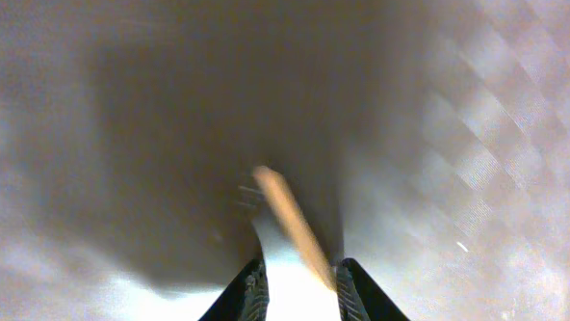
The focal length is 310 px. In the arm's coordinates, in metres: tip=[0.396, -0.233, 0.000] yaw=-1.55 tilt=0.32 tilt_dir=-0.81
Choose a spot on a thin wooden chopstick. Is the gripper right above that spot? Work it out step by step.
Thin wooden chopstick: at (292, 226)
Going straight down, the gripper lands at: (296, 267)
Offset right in the image ≈ -0.001 m
Offset up in the image ≈ 0.015 m
Image right, in the arm's axes = (cos(yaw), sin(yaw)) = (cos(-1.55), sin(-1.55)) = (0.021, -1.000)
Image up, in the arm's axes = (-sin(yaw), cos(yaw)) = (1.000, 0.021)
Move = offset right * image right + offset up * image up = -0.001 * (0.021, -1.000) + 0.015 * (1.000, 0.021) = (0.015, 0.001) m
New position = tip + move = (0.396, -0.233) + (0.015, 0.001) = (0.411, -0.232) m
Distance to move = sqrt(0.015^2 + 0.001^2) = 0.015 m
Lined up (within 0.02 m)? 0.015 < 0.02, so yes
